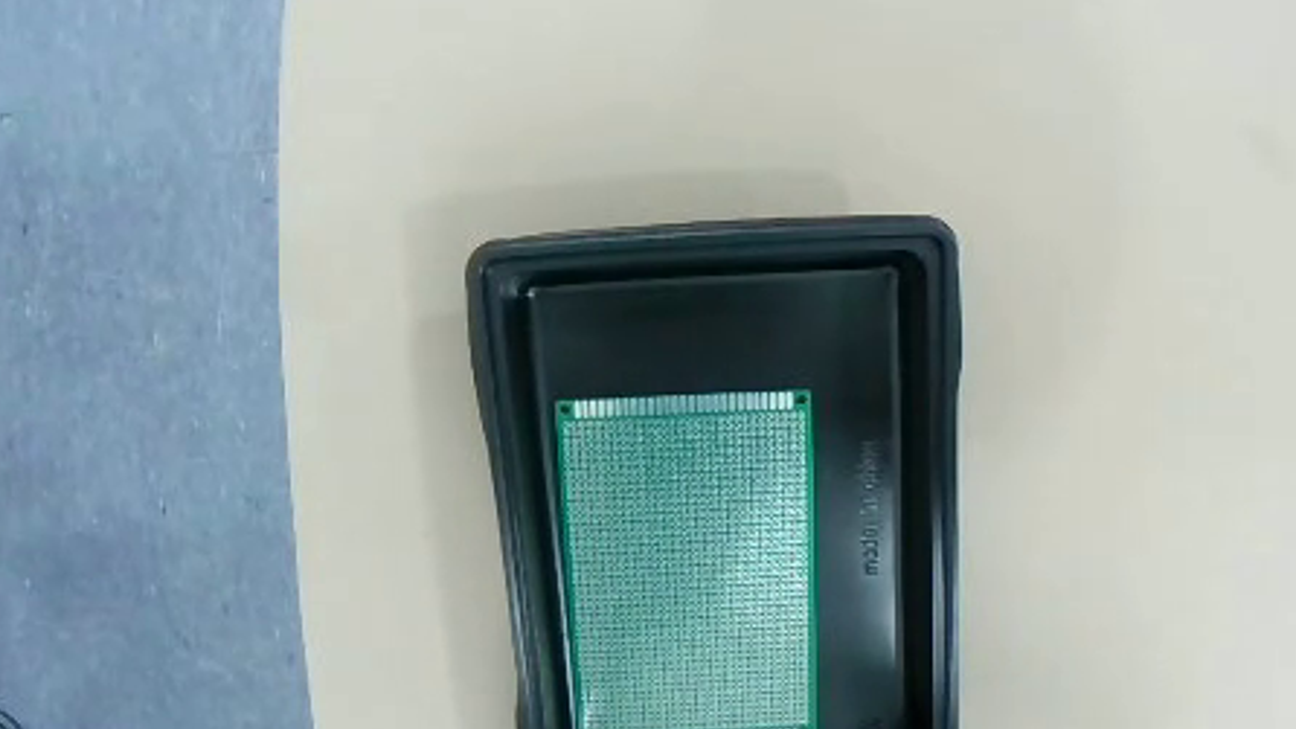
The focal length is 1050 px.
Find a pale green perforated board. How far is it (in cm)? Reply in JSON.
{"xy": [687, 492], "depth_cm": 32.5}
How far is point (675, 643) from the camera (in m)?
0.34
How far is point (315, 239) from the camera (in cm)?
30.5
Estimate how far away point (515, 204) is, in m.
0.31
